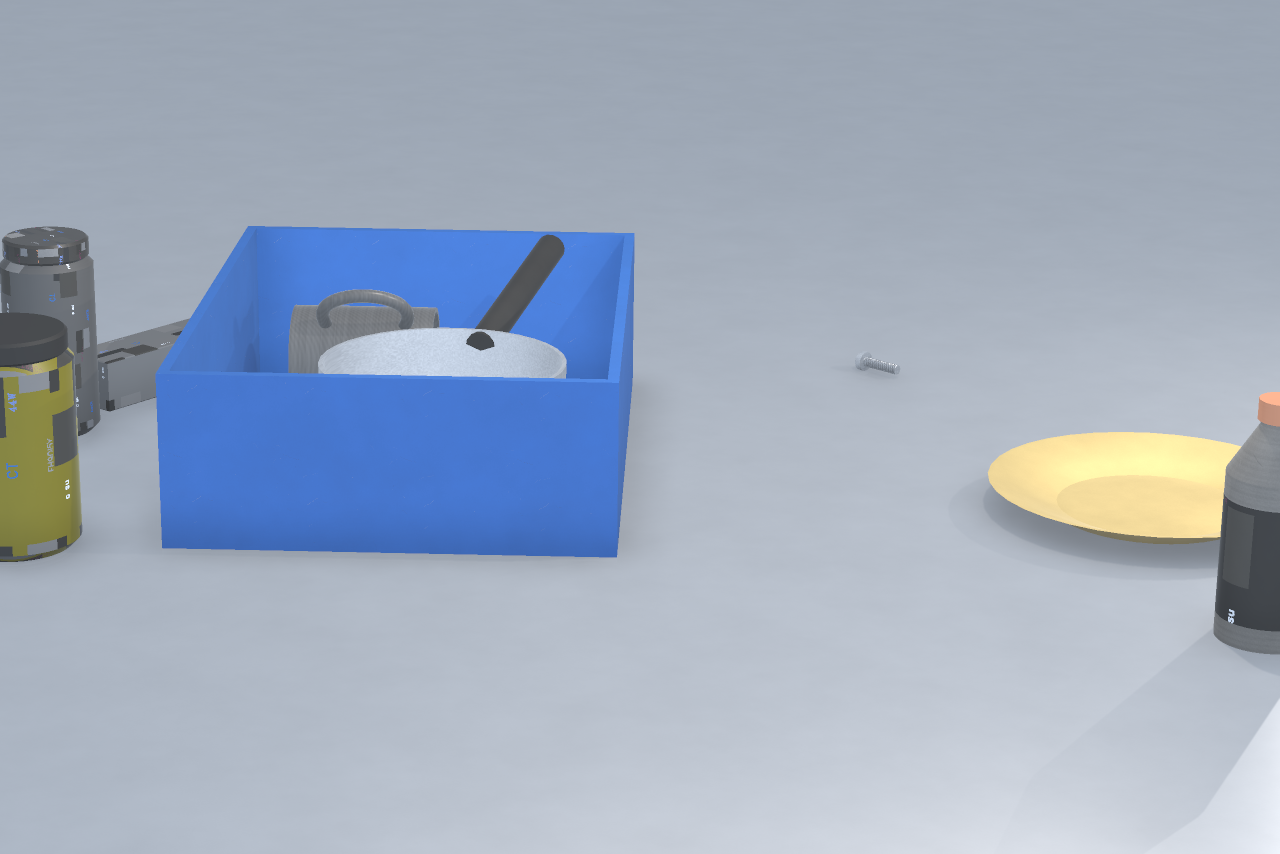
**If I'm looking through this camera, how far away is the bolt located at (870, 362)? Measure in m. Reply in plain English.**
That's 2.35 meters.

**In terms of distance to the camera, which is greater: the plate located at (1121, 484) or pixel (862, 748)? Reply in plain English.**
Farther: the plate located at (1121, 484)

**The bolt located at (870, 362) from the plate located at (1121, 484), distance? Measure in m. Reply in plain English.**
0.32 meters

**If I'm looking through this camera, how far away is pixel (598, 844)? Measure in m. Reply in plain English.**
I'd estimate 1.53 meters.

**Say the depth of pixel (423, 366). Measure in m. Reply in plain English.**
Depth: 2.11 meters.

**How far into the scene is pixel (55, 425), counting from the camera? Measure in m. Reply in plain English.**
Somewhere near 1.90 meters.

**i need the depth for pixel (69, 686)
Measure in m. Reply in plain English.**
Pixel (69, 686) sits about 1.72 meters away.

